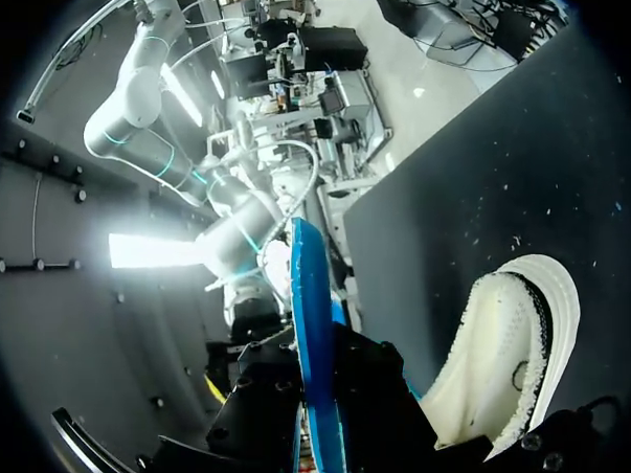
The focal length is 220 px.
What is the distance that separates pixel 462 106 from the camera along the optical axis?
75.1 centimetres

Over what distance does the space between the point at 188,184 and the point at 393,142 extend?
1510mm

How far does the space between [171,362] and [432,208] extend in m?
3.573

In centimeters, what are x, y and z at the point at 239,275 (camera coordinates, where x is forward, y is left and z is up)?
(38.5, 14.0, -7.1)

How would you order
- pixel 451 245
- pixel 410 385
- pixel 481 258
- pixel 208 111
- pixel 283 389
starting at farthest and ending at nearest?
pixel 208 111, pixel 410 385, pixel 451 245, pixel 481 258, pixel 283 389

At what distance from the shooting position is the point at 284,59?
61.50 inches

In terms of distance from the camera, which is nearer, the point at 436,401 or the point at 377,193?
the point at 436,401

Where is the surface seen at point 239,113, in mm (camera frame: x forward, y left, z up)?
(1584, 645, 1043)

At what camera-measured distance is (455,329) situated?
0.624 ft

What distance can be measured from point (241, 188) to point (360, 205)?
255mm

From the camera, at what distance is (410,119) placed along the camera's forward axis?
1.230 metres

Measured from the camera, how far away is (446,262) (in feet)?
0.659

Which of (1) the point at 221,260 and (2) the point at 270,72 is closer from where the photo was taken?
(1) the point at 221,260

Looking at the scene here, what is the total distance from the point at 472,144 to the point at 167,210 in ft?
12.193

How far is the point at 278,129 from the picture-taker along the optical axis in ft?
6.192

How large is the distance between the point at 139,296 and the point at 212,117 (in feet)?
14.158

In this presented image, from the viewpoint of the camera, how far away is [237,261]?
37.8cm

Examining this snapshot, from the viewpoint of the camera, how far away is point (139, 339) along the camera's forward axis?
188.8 centimetres

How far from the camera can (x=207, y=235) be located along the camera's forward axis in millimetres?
366

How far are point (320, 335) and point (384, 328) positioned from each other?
17.37 inches

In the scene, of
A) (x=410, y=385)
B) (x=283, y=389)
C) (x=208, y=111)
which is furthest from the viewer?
(x=208, y=111)

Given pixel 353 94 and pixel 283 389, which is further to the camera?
pixel 353 94

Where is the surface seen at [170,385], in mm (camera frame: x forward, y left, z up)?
(2070, 2073, -2062)
